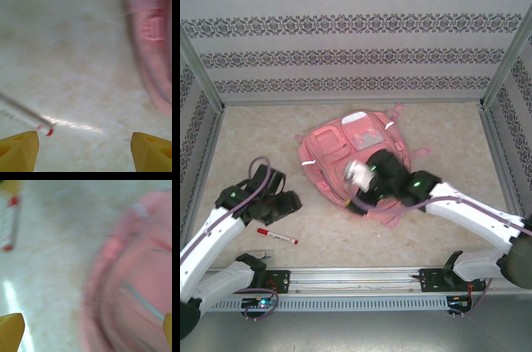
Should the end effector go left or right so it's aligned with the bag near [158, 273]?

I'd say right.

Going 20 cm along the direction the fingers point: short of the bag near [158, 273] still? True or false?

false

